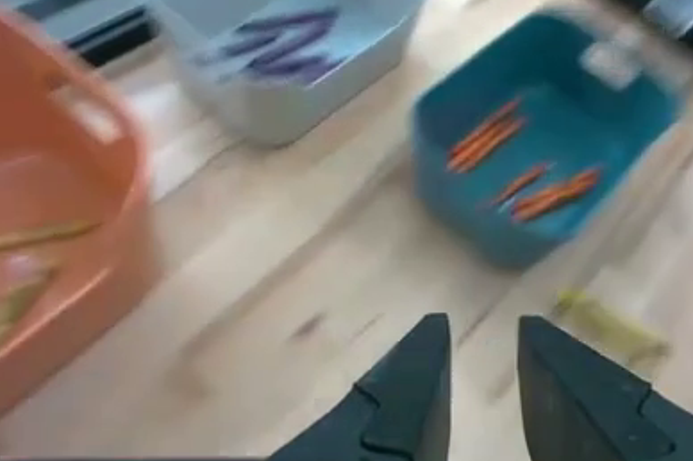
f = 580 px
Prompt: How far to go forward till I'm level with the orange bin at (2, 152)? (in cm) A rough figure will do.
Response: About 29 cm

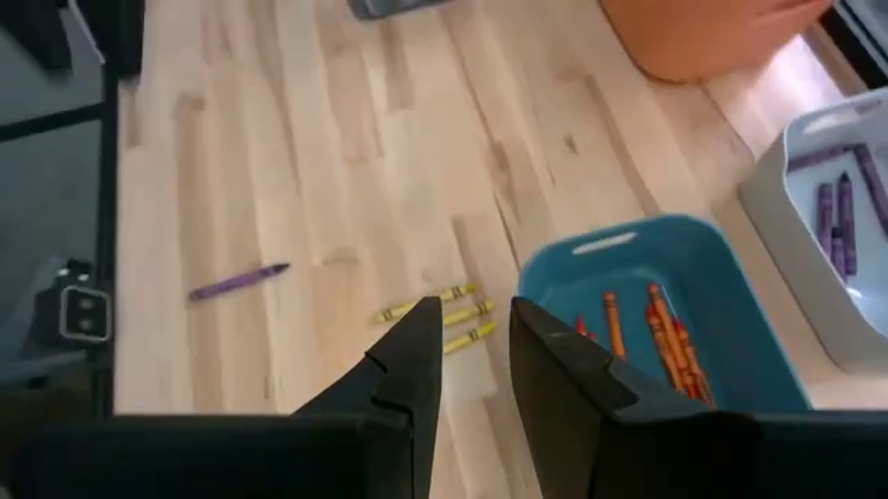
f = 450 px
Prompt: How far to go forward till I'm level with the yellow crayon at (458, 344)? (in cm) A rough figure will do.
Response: About 22 cm

